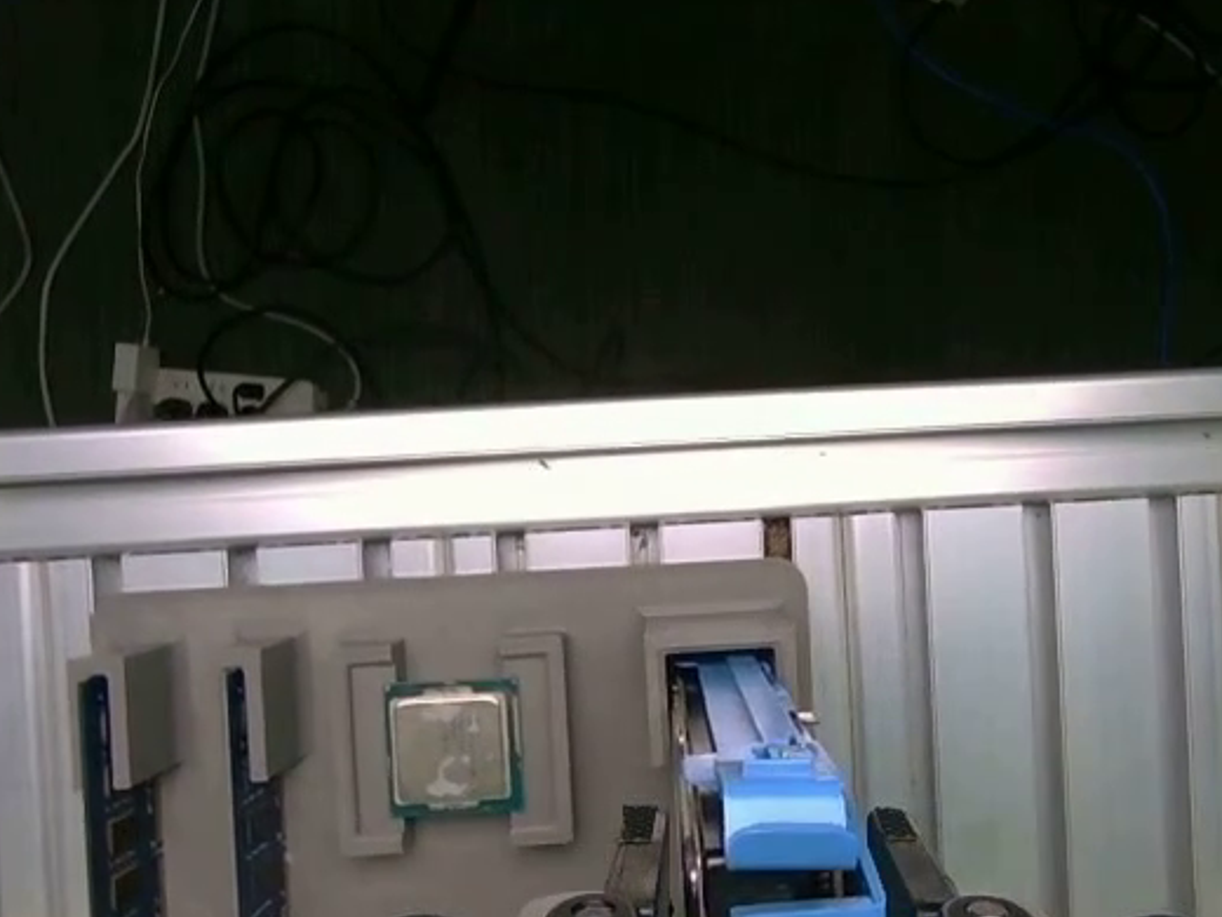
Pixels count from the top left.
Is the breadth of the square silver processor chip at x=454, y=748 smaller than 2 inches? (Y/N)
Y
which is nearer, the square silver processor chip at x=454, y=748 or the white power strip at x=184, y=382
square silver processor chip
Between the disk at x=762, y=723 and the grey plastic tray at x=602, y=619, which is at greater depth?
grey plastic tray
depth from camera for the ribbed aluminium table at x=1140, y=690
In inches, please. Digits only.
11.2
